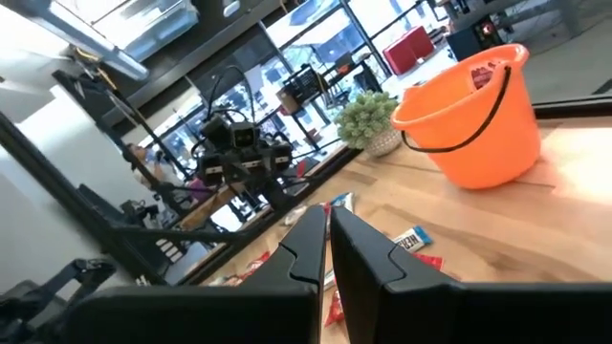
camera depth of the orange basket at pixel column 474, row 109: 0.32 m
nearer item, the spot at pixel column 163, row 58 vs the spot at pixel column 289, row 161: The spot at pixel column 289, row 161
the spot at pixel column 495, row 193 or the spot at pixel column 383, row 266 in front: The spot at pixel column 383, row 266
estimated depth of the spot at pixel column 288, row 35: 4.67 m
